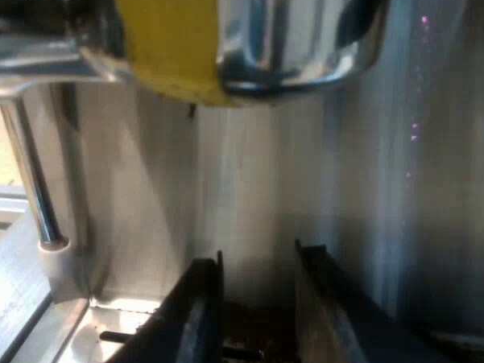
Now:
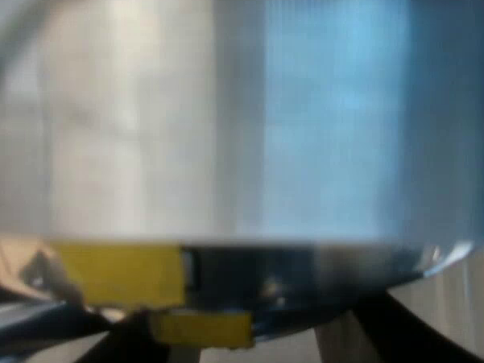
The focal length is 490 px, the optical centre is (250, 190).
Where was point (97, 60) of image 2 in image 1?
out of view
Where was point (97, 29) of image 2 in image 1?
out of view
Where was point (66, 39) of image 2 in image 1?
out of view
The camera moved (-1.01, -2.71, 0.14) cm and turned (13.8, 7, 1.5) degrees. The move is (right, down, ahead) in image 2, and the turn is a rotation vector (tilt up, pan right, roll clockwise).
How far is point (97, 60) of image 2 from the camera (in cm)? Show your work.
Same point in image 1: out of view, so can't triangulate
Depth ≈ 18.5 cm
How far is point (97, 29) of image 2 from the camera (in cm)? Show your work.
Same point in image 1: out of view, so can't triangulate
Depth ≈ 18.6 cm
